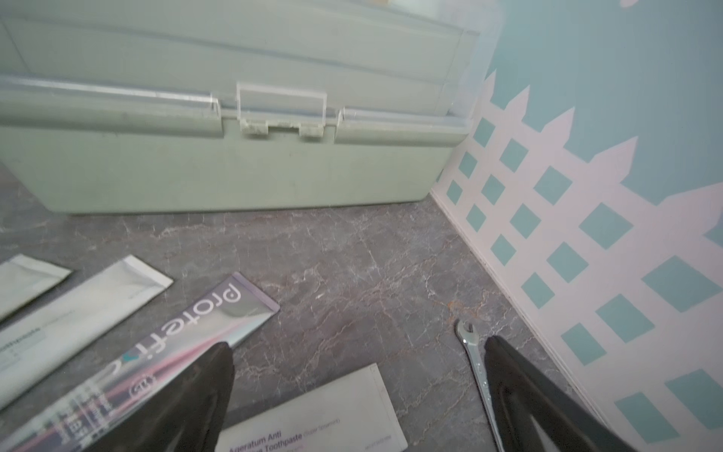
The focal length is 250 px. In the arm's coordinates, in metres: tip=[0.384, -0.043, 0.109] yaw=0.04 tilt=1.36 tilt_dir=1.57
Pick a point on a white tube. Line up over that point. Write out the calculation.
White tube: pixel (64, 335)
Spot straight below the gripper: (330, 435)
Gap right in the picture ≈ -0.171 m
Gap up in the picture ≈ 0.038 m
Picture right, in the arm's axes = (cos(yaw), sin(yaw)) = (cos(0.04), sin(0.04)) = (0.999, 0.040)
Picture up, in the arm's axes = (-sin(yaw), cos(yaw)) = (-0.040, 0.999)
Move = gap right × picture right + gap up × picture up = -0.171 × (0.999, 0.040) + 0.038 × (-0.040, 0.999) = (-0.172, 0.031) m
Goal = tip + move = (0.384, -0.043) + (-0.172, 0.031) = (0.212, -0.012) m
Distance to move = √((-0.172)² + 0.031²) = 0.175 m
Lined up before the move (within 0.02 m)? 0.175 ≥ 0.02, so no
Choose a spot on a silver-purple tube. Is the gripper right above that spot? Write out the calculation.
Silver-purple tube: pixel (234, 309)
Spot straight below the gripper: (330, 435)
Gap right in the picture ≈ -0.079 m
Gap up in the picture ≈ 0.070 m
Picture right, in the arm's axes = (cos(yaw), sin(yaw)) = (cos(0.04), sin(0.04)) = (0.999, 0.040)
Picture up, in the arm's axes = (-sin(yaw), cos(yaw)) = (-0.040, 0.999)
Move = gap right × picture right + gap up × picture up = -0.079 × (0.999, 0.040) + 0.070 × (-0.040, 0.999) = (-0.082, 0.067) m
Goal = tip + move = (0.384, -0.043) + (-0.082, 0.067) = (0.302, 0.024) m
Distance to move = √((-0.082)² + 0.067²) = 0.106 m
Lined up (within 0.02 m)? 0.106 ≥ 0.02, so no
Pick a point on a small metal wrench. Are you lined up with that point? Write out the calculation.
Small metal wrench: pixel (468, 335)
Spot straight below the gripper: (330, 435)
Gap right in the picture ≈ 0.124 m
Gap up in the picture ≈ 0.080 m
Picture right, in the arm's axes = (cos(yaw), sin(yaw)) = (cos(0.04), sin(0.04)) = (0.999, 0.040)
Picture up, in the arm's axes = (-sin(yaw), cos(yaw)) = (-0.040, 0.999)
Move = gap right × picture right + gap up × picture up = 0.124 × (0.999, 0.040) + 0.080 × (-0.040, 0.999) = (0.121, 0.085) m
Goal = tip + move = (0.384, -0.043) + (0.121, 0.085) = (0.505, 0.042) m
Distance to move = √(0.121² + 0.085²) = 0.148 m
Lined up (within 0.02 m)? 0.148 ≥ 0.02, so no
